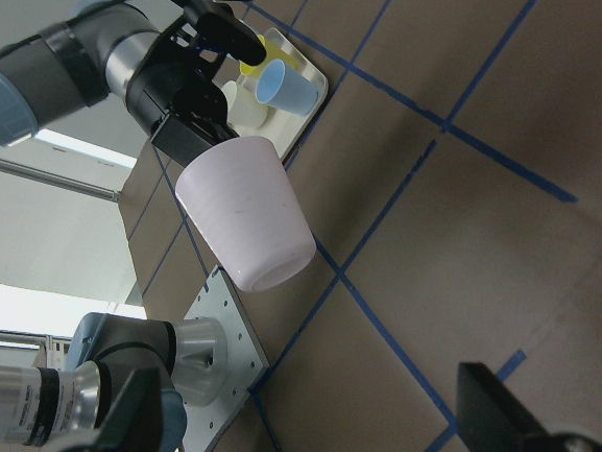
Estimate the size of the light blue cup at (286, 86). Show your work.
True span ~ 8.6 cm
Edges: (260, 78), (318, 97)
Span in pixels = sqrt((318 - 260)**2 + (97 - 78)**2) = 61 px
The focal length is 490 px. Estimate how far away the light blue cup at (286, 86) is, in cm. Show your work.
Depth = focal length * true span / span in pixels = 490 * 8.6 / 61 = 69.1 cm
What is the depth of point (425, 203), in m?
0.532
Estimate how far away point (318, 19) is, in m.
0.727
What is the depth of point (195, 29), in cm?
39.9
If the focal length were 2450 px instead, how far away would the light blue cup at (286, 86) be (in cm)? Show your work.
Depth = focal length * true span / span in pixels = 2450 * 8.6 / 61 = 345.4 cm
